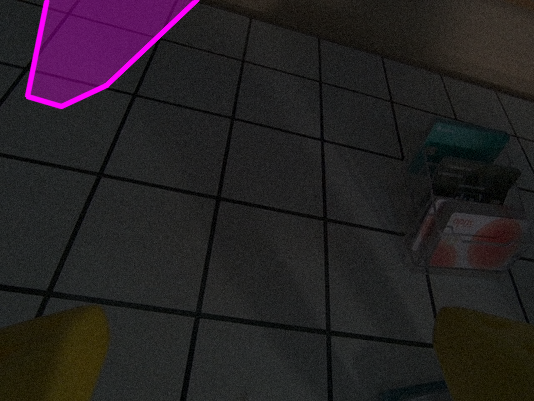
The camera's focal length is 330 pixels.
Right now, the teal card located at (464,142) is 12 in from the gripper tips.
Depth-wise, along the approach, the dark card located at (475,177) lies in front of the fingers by 8 in.
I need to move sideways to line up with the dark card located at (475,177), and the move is 7 in right.
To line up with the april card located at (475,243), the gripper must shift right.
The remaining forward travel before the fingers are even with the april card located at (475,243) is 7 in.
